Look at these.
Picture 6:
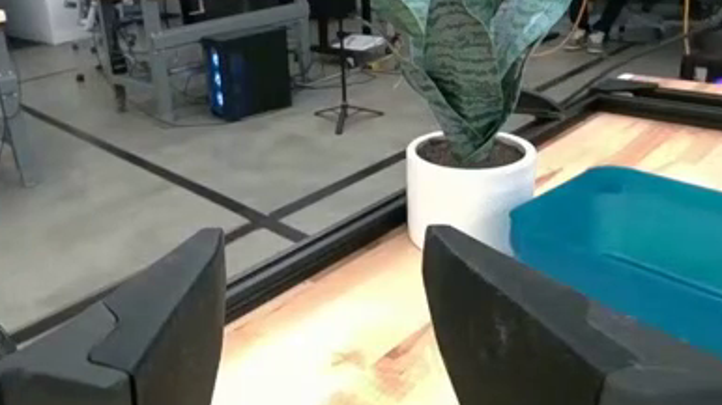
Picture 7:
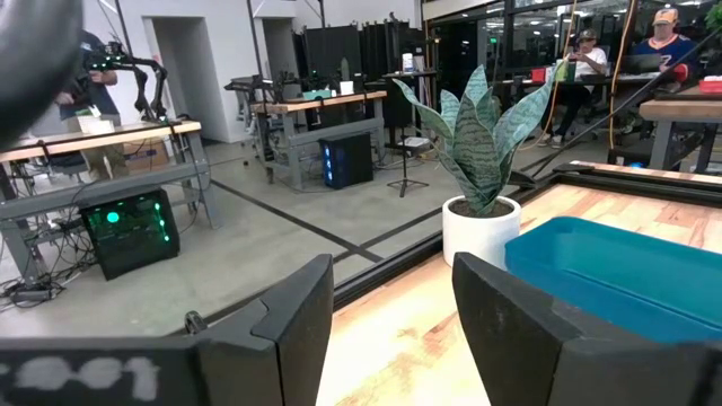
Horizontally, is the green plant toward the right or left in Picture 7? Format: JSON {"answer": "right"}
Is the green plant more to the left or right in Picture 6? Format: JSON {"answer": "right"}
